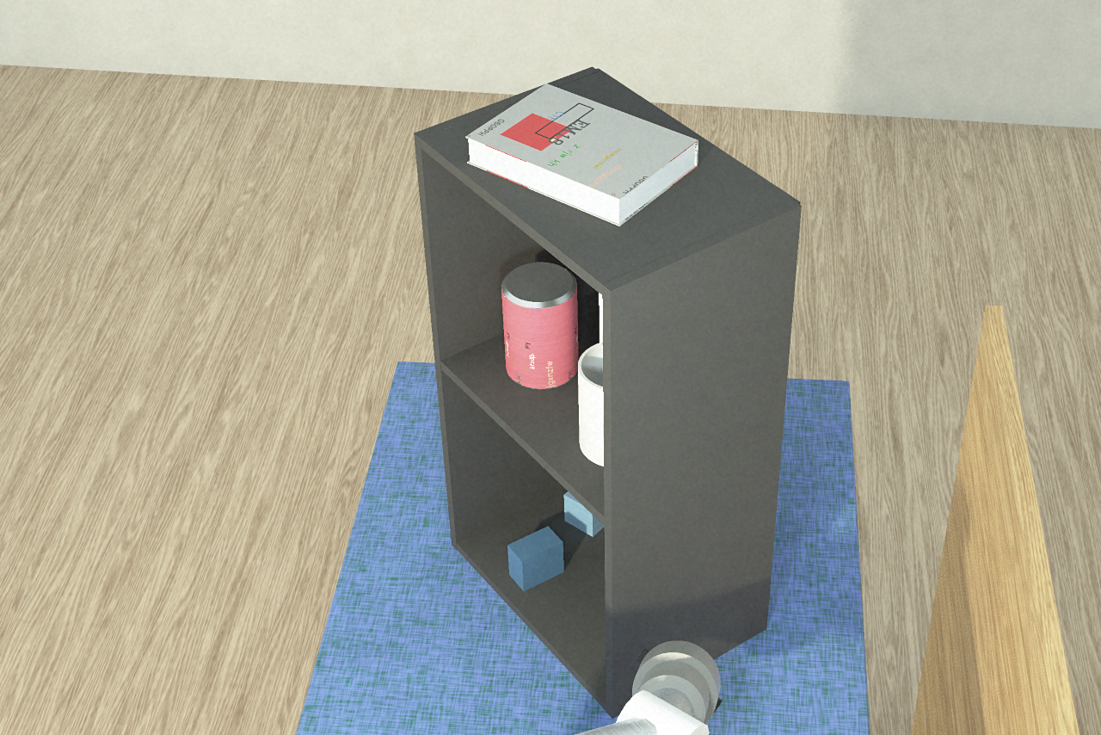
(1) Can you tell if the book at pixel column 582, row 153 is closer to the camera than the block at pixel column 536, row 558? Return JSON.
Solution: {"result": true}
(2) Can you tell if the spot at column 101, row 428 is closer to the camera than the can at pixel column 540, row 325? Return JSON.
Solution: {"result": false}
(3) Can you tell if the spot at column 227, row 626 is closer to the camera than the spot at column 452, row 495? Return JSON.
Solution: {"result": false}
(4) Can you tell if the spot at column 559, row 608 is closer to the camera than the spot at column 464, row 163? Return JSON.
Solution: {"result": false}
